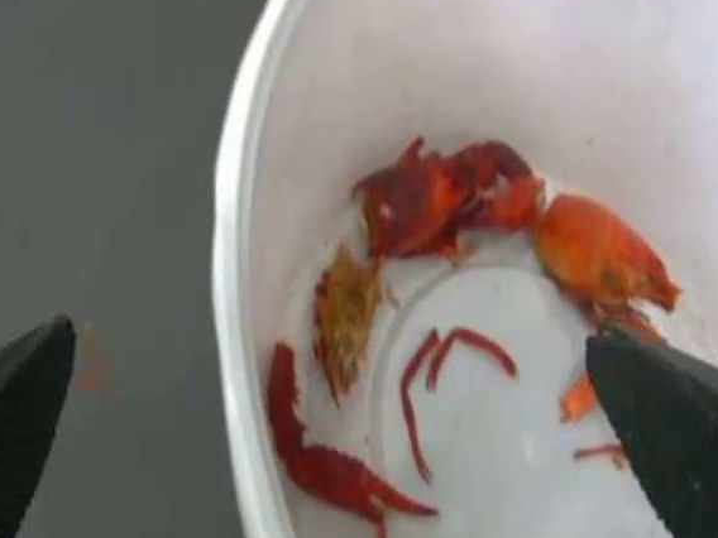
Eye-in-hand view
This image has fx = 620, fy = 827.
The spot at pixel 559,65 appears at a camera distance of 23 cm.
The distance separating the spot at pixel 330,306 and the spot at pixel 559,65 is roughly 10 cm.
Along the camera's viewing axis, the spot at pixel 491,134 is 24 cm out.
Seen from the camera, the spot at pixel 142,43 lies at a depth of 25 cm.
